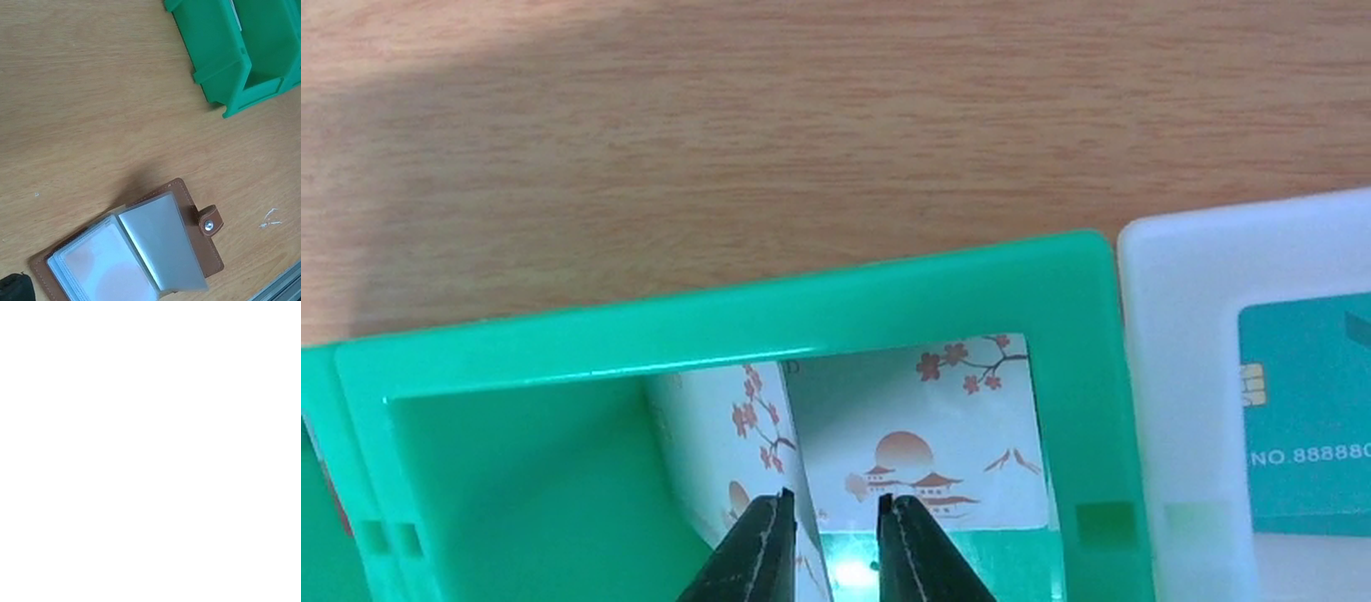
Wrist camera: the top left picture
real length of the grey leaf at (161, 244)	9.2 centimeters
the grey leaf at (161, 244) distance to camera	27.9 centimeters
estimated 3D distance, the red blot at (104, 280) to the grey leaf at (161, 244)	5.9 centimeters
